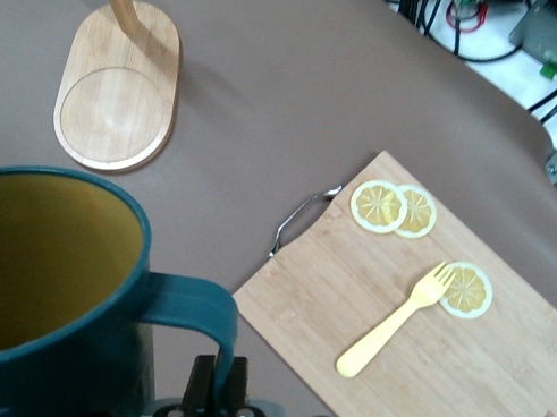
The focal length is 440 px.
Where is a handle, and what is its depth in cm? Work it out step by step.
Position in the image: (366, 347)
Edges: (340, 373), (411, 302)
Size in the image = √((411 - 340)² + (373 - 302)²) = 100 px
True size ≈ 10.3 cm
Distance = focal length × true size / size in the image = 440 × 10.3 / 100 = 45.3 cm
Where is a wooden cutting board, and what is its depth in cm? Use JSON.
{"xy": [475, 400], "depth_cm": 43.5}
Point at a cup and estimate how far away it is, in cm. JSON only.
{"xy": [24, 300], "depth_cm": 16.7}
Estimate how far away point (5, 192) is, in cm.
14.4
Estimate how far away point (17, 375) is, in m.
0.094
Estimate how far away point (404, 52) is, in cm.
53.3
